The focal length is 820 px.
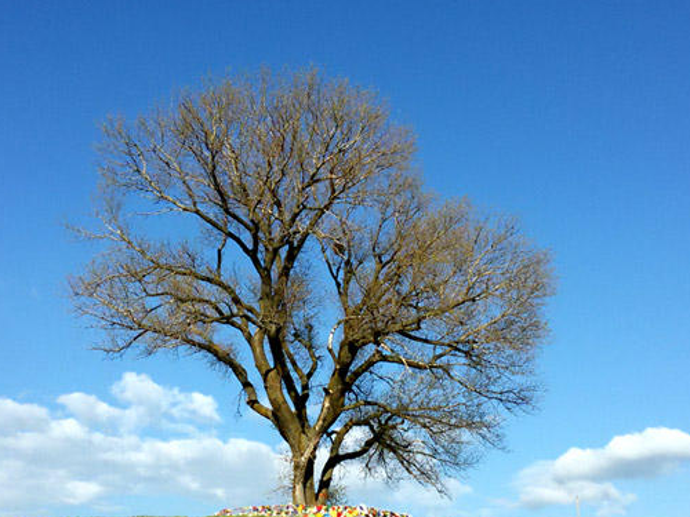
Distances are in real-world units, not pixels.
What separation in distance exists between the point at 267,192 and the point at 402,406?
7835 millimetres

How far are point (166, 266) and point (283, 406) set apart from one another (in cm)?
571

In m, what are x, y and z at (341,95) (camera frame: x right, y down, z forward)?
(-0.12, -5.14, 26.03)

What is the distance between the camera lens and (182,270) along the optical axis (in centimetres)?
2554

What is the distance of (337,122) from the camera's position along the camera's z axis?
25812 millimetres

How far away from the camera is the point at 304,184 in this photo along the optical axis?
2560 centimetres

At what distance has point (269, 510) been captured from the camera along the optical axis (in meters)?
22.9

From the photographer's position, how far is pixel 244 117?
2583 centimetres

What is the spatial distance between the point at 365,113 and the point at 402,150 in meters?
1.73

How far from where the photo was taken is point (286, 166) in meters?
25.6

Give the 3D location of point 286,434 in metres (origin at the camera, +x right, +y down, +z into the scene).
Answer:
(-1.79, 5.38, 24.75)

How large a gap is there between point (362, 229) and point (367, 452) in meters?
7.50

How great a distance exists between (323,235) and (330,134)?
319cm

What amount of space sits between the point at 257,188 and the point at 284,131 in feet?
6.49

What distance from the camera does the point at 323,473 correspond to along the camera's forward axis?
83.9 ft

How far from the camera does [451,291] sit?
24.5 metres

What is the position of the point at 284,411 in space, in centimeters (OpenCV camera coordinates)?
(-182, 464, 2464)

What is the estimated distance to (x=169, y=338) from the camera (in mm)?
24792
